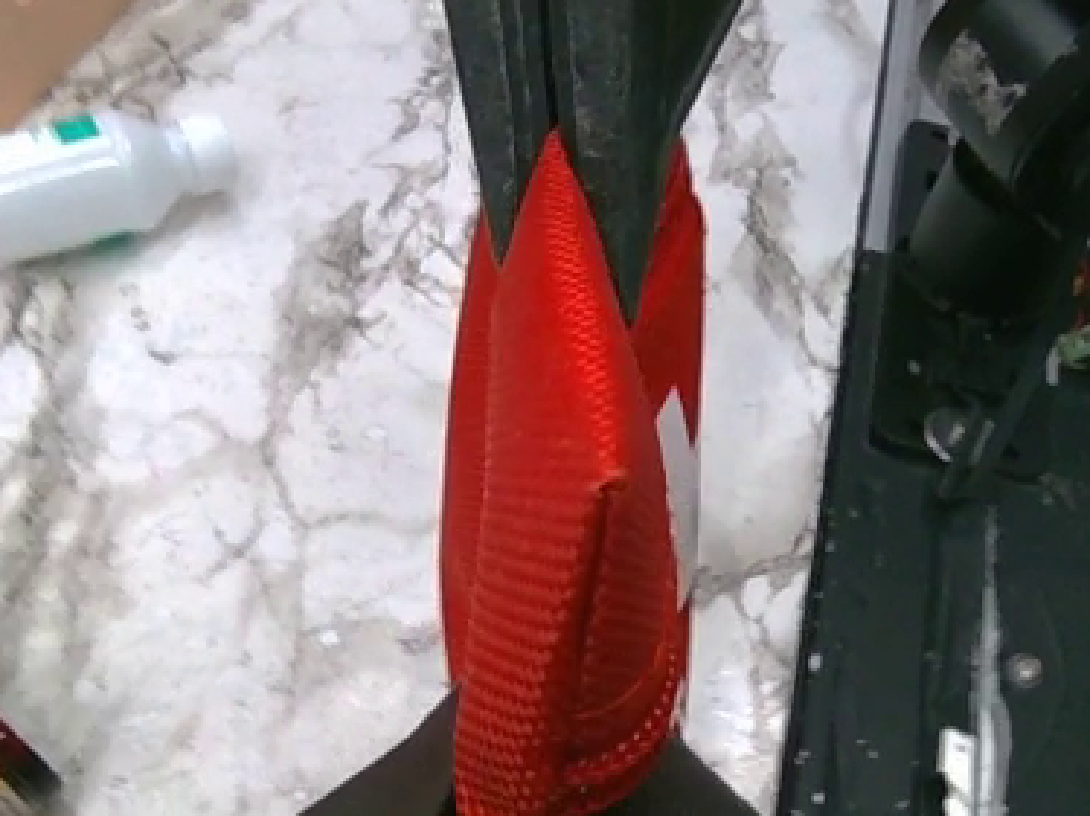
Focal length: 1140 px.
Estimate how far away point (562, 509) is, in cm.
8.0
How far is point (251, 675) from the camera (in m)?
0.358
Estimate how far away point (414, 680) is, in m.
0.365
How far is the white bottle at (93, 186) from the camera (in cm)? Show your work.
Physical span: about 4.3 cm
Opposite edges: (78, 118), (105, 240)
Span in the image = sqrt((105 - 78)^2 + (240 - 118)^2) = 125 px
Depth = focal length * physical span / span in the image = 1140 * 4.3 / 125 = 39.2 cm
